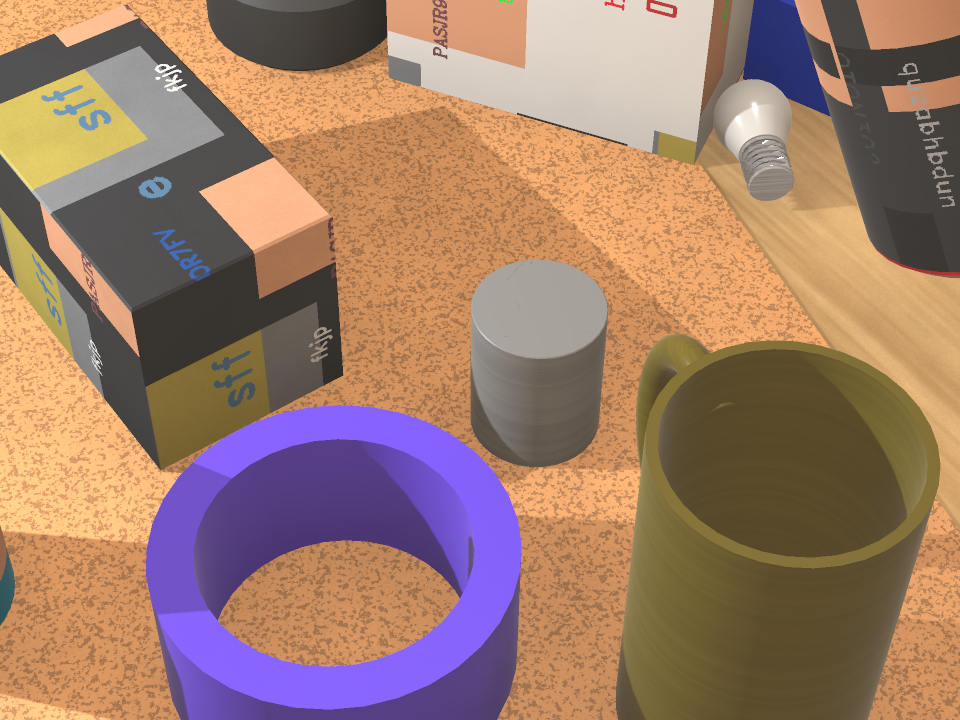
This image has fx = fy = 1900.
depth reading for the cylinder @ <537, 362> - 56 centimetres
the box @ <161, 237> distance from lens - 56 centimetres
proximity winner point <487, 548> vs point <909, 125> - point <909, 125>
true distance the cylinder @ <537, 362> to the mug @ <779, 489> - 8 centimetres
closer: point <91, 214> or point <34, 32> - point <91, 214>
lens-to-mug @ <779, 489> distance - 51 centimetres
camera depth of point <797, 482> - 51 centimetres
